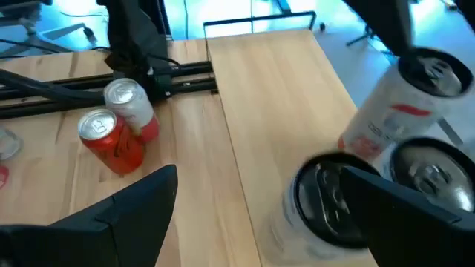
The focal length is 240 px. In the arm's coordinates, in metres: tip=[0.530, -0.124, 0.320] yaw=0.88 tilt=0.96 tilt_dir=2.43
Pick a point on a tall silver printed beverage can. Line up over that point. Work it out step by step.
Tall silver printed beverage can: at (423, 84)
Spot straight below the gripper: (241, 261)
Offset right in the image ≈ 0.122 m
Offset up in the image ≈ 0.083 m
Image right, in the arm's axes = (cos(yaw), sin(yaw)) = (cos(0.88), sin(0.88)) = (0.637, 0.771)
Image up, in the arm's axes = (-sin(yaw), cos(yaw)) = (-0.771, 0.637)
Move = offset right × image right + offset up × image up = 0.122 × (0.637, 0.771) + 0.083 × (-0.771, 0.637) = (0.014, 0.147) m
Goal = tip + move = (0.530, -0.124) + (0.014, 0.147) = (0.544, 0.023) m
Length of the move = √(0.014² + 0.147²) = 0.148 m
Lined up before moving (within 0.02 m)? 0.148 ≥ 0.02, so no
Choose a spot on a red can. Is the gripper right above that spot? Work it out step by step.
Red can: at (106, 136)
Spot straight below the gripper: (241, 261)
Offset right in the image ≈ -0.203 m
Offset up in the image ≈ 0.146 m
Image right, in the arm's axes = (cos(yaw), sin(yaw)) = (cos(0.88), sin(0.88)) = (0.637, 0.771)
Image up, in the arm's axes = (-sin(yaw), cos(yaw)) = (-0.771, 0.637)
Move = offset right × image right + offset up × image up = -0.203 × (0.637, 0.771) + 0.146 × (-0.771, 0.637) = (-0.242, -0.064) m
Goal = tip + move = (0.530, -0.124) + (-0.242, -0.064) = (0.288, -0.188) m
Length of the move = √((-0.242)² + (-0.064)²) = 0.250 m
Lined up (within 0.02 m)? 0.250 ≥ 0.02, so no
